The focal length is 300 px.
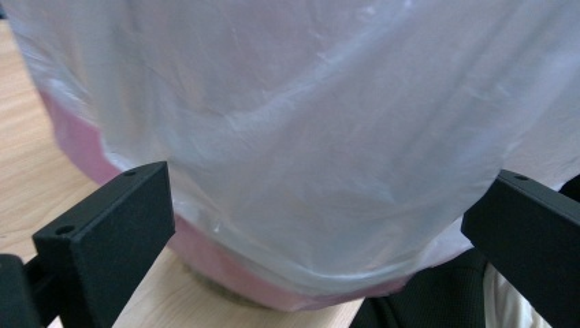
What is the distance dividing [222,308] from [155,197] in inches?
7.05

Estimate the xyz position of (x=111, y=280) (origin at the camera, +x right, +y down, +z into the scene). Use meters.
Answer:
(-0.037, 0.024, 0.061)

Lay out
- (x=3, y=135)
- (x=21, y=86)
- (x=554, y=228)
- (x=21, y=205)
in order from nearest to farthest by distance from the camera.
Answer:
(x=554, y=228) < (x=21, y=205) < (x=3, y=135) < (x=21, y=86)

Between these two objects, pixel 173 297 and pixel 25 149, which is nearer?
pixel 173 297

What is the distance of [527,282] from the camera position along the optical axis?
0.07 m

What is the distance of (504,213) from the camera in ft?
0.25

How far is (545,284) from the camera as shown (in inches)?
2.62

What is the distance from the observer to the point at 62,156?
0.947ft

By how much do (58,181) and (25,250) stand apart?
0.225ft

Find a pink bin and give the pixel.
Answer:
(75,140)

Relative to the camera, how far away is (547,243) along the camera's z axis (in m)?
0.07

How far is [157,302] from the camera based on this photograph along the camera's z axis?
0.22m

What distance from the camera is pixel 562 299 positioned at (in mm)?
63

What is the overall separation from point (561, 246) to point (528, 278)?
0.040ft

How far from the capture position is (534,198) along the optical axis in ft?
0.22

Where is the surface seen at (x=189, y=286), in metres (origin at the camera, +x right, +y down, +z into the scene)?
(-0.078, 0.095, 0.230)

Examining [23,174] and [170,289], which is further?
[23,174]

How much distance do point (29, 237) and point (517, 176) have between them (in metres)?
0.31
